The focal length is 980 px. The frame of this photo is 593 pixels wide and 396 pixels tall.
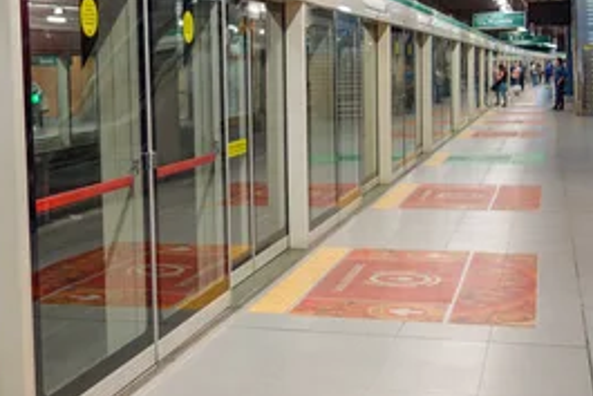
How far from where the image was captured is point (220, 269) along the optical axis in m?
5.82

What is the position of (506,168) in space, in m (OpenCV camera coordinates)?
(2.70, -0.39, 13.21)

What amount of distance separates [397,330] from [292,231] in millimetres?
2543

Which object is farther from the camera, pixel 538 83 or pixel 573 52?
pixel 538 83

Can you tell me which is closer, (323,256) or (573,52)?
(323,256)

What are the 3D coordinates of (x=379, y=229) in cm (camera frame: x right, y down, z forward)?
(70, 27, 861)

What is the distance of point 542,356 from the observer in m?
4.82

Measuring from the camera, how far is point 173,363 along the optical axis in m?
4.71

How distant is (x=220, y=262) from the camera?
583cm

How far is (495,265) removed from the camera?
7.02 meters

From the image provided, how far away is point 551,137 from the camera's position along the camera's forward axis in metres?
18.3

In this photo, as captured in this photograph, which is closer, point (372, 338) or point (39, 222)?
point (39, 222)

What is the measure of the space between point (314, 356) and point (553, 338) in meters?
1.23

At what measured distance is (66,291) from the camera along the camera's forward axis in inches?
172

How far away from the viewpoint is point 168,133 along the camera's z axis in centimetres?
520

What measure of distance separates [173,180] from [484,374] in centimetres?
189

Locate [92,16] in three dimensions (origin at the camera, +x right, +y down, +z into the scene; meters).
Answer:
(-0.88, -0.79, 4.17)

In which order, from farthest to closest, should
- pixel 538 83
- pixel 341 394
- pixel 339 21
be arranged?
pixel 538 83
pixel 339 21
pixel 341 394

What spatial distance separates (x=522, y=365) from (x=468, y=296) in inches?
55.7

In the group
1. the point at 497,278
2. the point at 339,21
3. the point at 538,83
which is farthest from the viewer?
the point at 538,83

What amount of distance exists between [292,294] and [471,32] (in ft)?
57.1

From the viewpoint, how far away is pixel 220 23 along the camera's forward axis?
5674 mm

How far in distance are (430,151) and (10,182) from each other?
13.1 meters
